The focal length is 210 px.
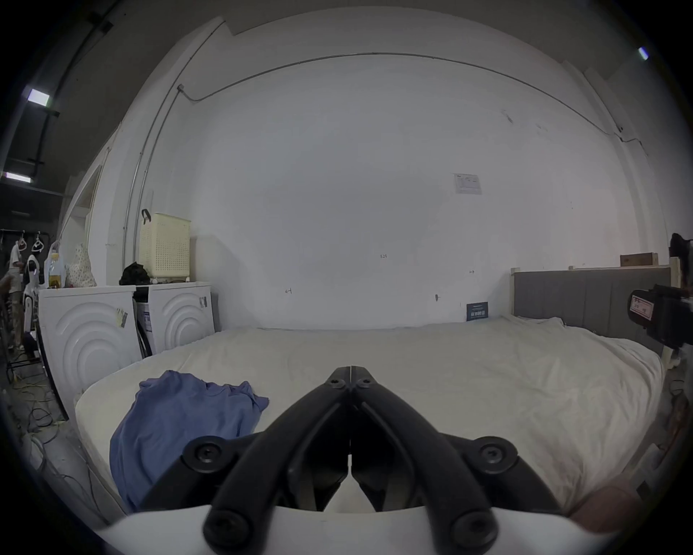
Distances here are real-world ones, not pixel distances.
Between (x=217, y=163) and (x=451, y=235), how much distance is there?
1.98 m

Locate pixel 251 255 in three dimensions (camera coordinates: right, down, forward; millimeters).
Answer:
(-679, -161, 1349)

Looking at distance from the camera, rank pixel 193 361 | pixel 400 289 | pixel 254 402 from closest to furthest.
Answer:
pixel 254 402 → pixel 193 361 → pixel 400 289

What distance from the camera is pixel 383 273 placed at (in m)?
1.33

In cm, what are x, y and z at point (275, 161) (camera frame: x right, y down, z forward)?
(-54.5, -89.1, 134.7)

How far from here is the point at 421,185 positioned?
1.34 metres

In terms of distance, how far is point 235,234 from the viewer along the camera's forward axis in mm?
1354

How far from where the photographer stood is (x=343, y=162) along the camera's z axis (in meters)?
1.34

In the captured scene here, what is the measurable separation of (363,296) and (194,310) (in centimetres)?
118.6

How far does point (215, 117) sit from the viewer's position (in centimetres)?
137.1

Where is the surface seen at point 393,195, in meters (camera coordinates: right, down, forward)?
(0.326, -0.578, 1.337)

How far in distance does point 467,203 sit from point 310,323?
144.5cm

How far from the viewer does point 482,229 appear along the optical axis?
52.19 inches

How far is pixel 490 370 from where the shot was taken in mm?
555

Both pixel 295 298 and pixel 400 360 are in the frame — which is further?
pixel 295 298

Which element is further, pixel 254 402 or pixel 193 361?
pixel 193 361

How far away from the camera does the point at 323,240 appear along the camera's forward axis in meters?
1.34

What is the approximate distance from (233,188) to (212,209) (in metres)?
0.24

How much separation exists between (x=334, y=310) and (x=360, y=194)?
81.1cm

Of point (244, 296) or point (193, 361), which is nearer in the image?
point (193, 361)

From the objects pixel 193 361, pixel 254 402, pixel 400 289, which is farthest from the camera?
pixel 400 289

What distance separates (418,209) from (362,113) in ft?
3.16

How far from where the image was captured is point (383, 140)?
1342 millimetres
